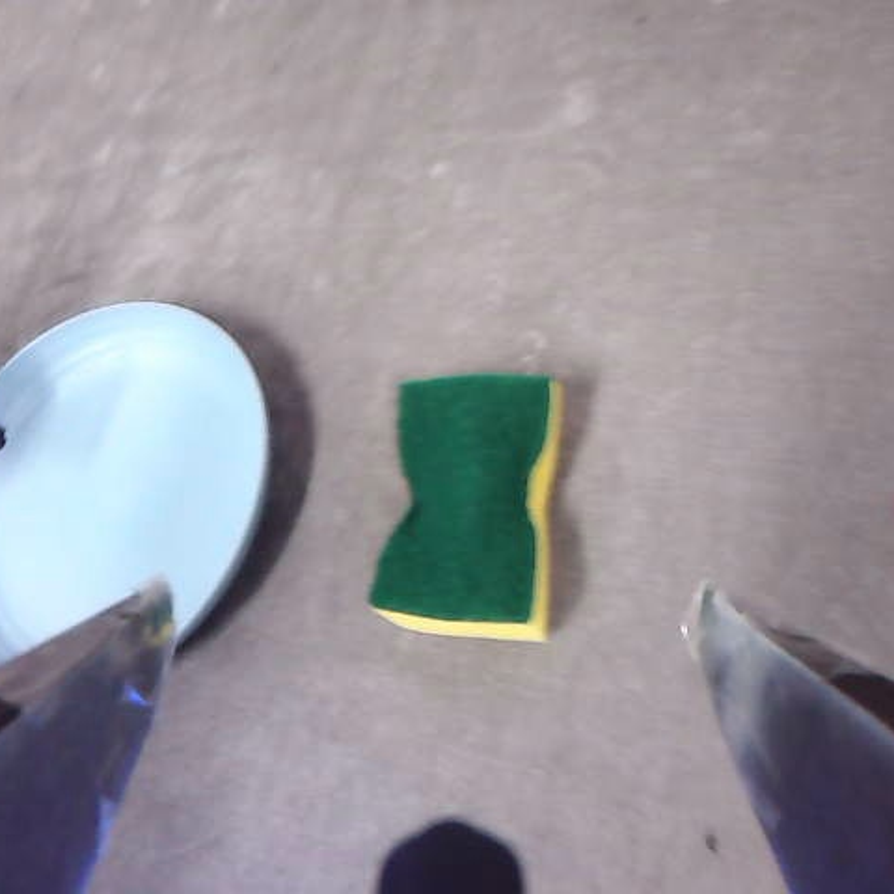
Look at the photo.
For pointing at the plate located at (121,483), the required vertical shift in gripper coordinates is down.
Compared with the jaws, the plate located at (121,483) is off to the left.
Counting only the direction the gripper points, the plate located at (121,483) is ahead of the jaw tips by 27.4cm.
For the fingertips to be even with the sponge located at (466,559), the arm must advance 16.0cm.
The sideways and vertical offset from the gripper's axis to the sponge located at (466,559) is 1.1cm to the right and 8.0cm down.
